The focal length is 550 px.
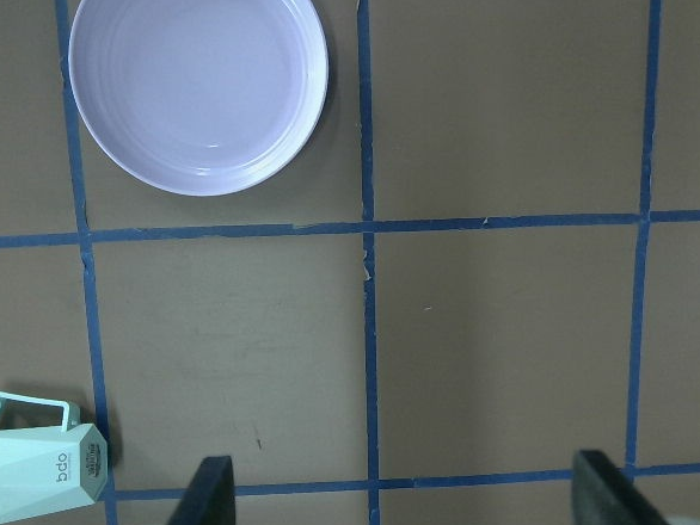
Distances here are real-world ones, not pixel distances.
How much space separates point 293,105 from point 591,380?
1.179 feet

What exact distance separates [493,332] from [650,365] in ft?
0.49

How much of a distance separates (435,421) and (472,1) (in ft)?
1.19

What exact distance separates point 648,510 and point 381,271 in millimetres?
375

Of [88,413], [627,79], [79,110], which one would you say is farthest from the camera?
[88,413]

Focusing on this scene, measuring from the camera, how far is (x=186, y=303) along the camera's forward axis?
1.592ft

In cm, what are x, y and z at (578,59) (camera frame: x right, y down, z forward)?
(19.1, -17.0, 46.0)

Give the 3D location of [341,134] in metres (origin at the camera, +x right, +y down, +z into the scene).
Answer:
(-0.007, -0.108, 0.467)

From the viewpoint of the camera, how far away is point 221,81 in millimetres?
457

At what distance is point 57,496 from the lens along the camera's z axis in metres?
0.44

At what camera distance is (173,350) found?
49.1 cm

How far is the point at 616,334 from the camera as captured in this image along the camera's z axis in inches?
19.54

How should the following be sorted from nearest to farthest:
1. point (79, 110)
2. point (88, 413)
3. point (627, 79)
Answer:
1. point (79, 110)
2. point (627, 79)
3. point (88, 413)

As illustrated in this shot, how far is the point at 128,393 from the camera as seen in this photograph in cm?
49.6

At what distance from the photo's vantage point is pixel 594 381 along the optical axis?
1.647 ft

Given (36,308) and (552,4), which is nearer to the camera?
(552,4)

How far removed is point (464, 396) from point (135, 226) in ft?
1.07

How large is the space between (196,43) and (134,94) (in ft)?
0.21

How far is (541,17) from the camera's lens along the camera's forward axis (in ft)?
1.49

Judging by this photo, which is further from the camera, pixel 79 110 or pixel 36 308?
pixel 36 308

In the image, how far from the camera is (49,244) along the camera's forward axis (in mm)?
475

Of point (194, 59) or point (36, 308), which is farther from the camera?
point (36, 308)

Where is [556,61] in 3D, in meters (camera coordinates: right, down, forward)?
(0.172, -0.168, 0.460)
